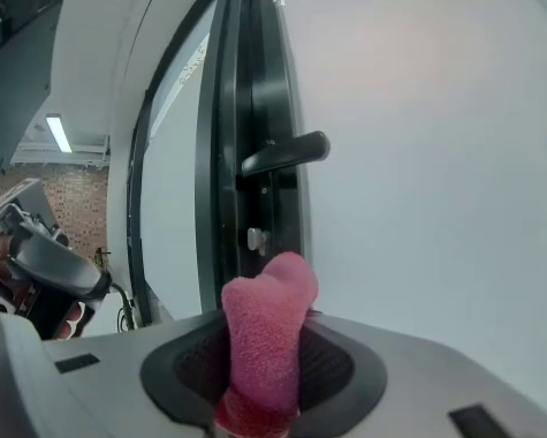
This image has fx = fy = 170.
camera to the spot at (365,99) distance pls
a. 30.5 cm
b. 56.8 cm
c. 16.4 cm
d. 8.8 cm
c.
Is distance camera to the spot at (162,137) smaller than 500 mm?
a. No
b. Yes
a.
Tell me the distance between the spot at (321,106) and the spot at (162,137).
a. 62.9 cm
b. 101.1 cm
b.
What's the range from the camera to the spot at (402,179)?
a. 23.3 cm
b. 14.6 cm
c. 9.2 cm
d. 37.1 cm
b.
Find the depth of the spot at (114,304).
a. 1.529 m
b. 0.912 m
b.
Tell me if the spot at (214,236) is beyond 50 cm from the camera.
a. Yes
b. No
b.
